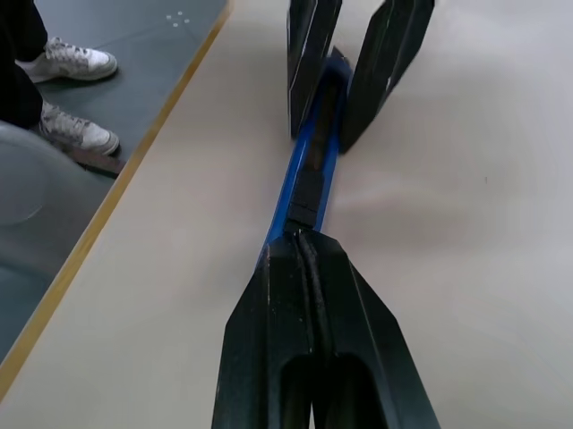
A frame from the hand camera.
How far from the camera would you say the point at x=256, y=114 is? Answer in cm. Approx. 12.8 centimeters
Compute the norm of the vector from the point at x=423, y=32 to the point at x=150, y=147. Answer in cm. Approx. 9.4 centimeters
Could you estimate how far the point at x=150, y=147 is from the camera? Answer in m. Approx. 0.119 meters
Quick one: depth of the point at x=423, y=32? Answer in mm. Approx. 106 millimeters
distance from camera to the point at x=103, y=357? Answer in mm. Approx. 93 millimeters
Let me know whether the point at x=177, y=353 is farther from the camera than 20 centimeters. No
